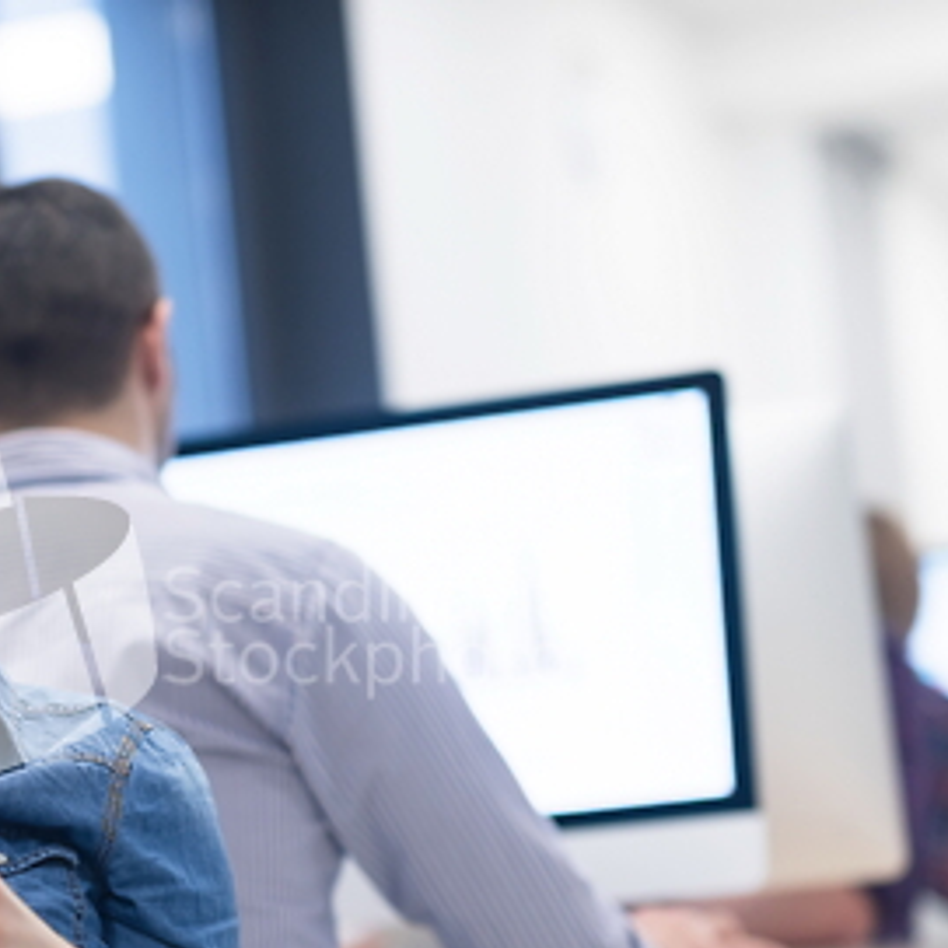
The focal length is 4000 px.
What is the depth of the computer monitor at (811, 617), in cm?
232.4
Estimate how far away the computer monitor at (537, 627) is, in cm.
226.8
